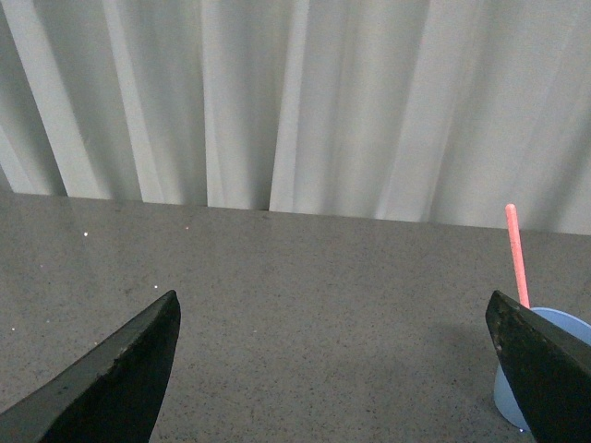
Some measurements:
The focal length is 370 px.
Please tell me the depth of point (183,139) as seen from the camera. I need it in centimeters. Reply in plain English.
Along the camera's viewing axis, point (183,139) is 67.4 centimeters out.
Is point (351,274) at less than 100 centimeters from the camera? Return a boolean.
True
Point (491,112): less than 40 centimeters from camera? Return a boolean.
False
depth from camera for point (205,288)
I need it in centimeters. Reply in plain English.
From the lens, point (205,288) is about 51.8 centimeters away.
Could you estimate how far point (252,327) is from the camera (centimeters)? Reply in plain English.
The estimated depth of point (252,327) from the camera is 45.6 centimeters.
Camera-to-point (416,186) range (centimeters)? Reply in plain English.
The image puts point (416,186) at a depth of 64.4 centimeters.
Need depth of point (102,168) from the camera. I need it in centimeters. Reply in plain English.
The distance between the camera and point (102,168) comes out to 71.4 centimeters.
